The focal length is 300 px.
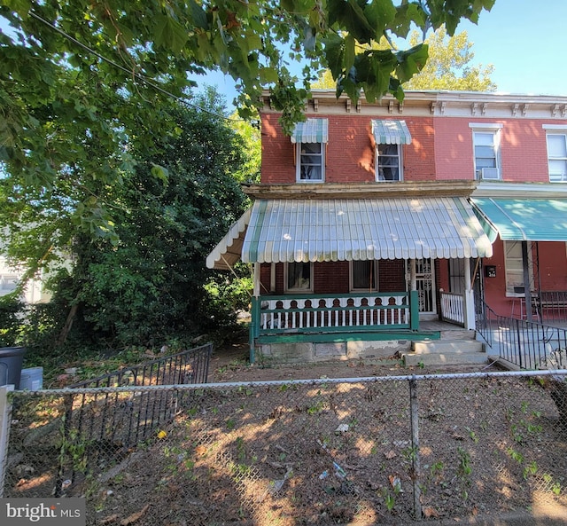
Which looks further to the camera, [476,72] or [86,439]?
[476,72]

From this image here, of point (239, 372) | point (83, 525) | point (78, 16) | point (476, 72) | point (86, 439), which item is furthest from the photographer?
point (476, 72)

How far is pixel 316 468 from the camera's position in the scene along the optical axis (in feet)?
10.8

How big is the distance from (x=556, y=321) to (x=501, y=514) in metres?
9.74

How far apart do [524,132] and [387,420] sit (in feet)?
37.5

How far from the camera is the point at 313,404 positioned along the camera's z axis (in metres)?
4.69

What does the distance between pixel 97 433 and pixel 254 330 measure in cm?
392

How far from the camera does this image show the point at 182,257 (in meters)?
10.0

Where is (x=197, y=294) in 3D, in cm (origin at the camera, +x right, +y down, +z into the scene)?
(-330, 118, 1134)

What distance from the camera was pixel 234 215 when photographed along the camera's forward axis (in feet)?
38.2

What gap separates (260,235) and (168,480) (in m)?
5.37

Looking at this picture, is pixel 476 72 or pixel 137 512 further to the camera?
pixel 476 72

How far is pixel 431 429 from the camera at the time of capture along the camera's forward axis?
4148 millimetres

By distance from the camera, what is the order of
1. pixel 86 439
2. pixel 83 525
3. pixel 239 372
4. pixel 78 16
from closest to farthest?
pixel 83 525 → pixel 86 439 → pixel 78 16 → pixel 239 372

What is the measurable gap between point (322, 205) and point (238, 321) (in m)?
8.33

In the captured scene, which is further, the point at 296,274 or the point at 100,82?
the point at 296,274

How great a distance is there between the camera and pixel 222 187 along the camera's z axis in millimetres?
11078

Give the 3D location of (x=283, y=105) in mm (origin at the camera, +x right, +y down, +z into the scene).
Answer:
(-9, -3084, 5812)

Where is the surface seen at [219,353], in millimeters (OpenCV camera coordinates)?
(-2021, 2844, 9352)

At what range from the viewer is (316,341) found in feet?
25.3

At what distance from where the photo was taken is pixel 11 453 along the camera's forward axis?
3.83m

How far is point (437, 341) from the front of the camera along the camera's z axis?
7422 millimetres

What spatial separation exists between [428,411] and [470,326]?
13.7 ft
